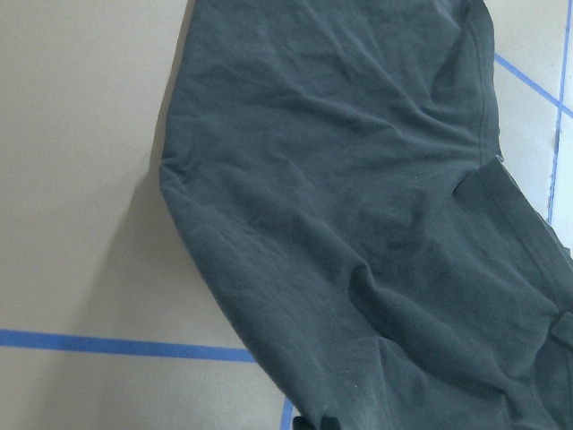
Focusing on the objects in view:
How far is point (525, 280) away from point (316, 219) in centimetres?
27.4

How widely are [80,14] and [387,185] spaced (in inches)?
11.40

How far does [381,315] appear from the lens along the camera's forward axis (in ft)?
1.207

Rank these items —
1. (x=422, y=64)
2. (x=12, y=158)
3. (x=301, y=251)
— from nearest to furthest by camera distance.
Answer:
(x=12, y=158), (x=301, y=251), (x=422, y=64)

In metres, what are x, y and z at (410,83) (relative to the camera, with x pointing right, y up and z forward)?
(0.129, 0.140, 0.436)

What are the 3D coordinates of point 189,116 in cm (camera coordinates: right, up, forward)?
(-7.4, 7.6, 31.6)

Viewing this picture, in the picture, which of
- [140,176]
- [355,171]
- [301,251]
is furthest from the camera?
[355,171]

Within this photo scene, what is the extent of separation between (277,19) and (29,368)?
323mm

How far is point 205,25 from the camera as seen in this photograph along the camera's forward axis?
1.064ft

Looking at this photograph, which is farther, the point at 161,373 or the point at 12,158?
the point at 161,373

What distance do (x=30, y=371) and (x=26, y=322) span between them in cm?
3.1

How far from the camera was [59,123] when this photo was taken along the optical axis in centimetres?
27.4

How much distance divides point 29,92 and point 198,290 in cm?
17.5

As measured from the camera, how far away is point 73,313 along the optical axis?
10.81 inches

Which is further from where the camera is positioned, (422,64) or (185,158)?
(422,64)

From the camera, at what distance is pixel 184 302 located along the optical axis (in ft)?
1.030

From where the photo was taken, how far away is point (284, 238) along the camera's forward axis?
349 mm

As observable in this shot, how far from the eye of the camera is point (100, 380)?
0.924 feet

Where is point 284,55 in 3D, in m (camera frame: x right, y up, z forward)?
(-0.002, 0.140, 0.362)

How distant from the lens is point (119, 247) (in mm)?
291

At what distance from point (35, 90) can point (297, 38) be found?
215 mm

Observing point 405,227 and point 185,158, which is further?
point 405,227

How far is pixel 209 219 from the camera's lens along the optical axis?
1.017 feet
